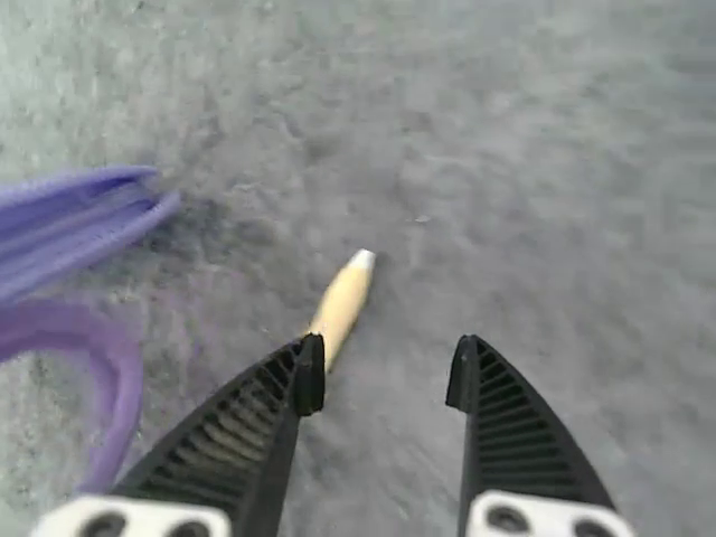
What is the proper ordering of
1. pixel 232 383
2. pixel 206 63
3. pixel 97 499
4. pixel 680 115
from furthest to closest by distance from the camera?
pixel 206 63
pixel 680 115
pixel 232 383
pixel 97 499

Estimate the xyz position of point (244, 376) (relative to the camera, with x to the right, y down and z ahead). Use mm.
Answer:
(-27, 24, 111)

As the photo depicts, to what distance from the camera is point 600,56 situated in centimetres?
15.2

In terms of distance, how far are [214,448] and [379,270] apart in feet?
0.27

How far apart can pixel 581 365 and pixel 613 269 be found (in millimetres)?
30

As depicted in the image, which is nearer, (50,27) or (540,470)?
(540,470)

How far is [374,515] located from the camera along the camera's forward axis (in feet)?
0.52

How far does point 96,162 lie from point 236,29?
0.07 meters

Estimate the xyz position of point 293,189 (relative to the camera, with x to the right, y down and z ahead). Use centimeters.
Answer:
(-2.5, -2.7, 16.8)

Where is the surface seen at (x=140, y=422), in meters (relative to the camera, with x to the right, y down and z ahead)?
(-0.079, 0.053, 0.174)

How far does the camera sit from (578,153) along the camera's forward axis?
0.15 metres

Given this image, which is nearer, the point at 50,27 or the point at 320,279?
the point at 320,279

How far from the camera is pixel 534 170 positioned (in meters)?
0.15

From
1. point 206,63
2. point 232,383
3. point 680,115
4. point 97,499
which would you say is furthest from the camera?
point 206,63

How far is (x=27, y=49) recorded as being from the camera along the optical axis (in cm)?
19.3

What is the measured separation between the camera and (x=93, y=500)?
7.3 centimetres

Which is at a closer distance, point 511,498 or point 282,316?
point 511,498

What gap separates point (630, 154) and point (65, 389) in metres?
0.20

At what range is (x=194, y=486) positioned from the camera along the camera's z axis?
82mm

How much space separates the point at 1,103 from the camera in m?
0.19

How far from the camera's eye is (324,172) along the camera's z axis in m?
0.17

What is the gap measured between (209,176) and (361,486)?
0.11m

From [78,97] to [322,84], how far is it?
0.09 metres
